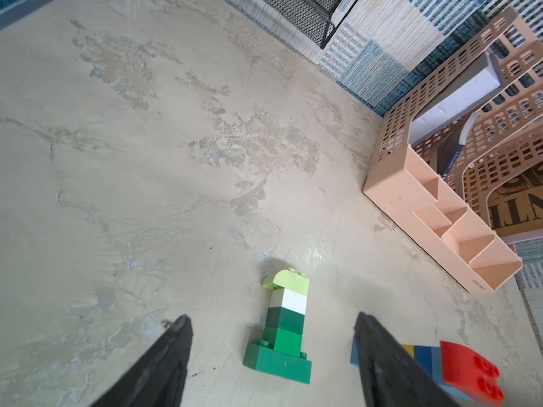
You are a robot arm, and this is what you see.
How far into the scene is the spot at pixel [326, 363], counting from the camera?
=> 27.6 cm.
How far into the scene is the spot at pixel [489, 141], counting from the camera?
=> 45.9 cm.
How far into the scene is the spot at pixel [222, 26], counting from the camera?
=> 43.4 cm.
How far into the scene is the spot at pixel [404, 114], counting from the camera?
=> 49.8 cm.
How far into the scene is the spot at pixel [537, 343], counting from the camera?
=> 52.7 cm.
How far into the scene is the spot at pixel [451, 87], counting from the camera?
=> 40.5 cm.
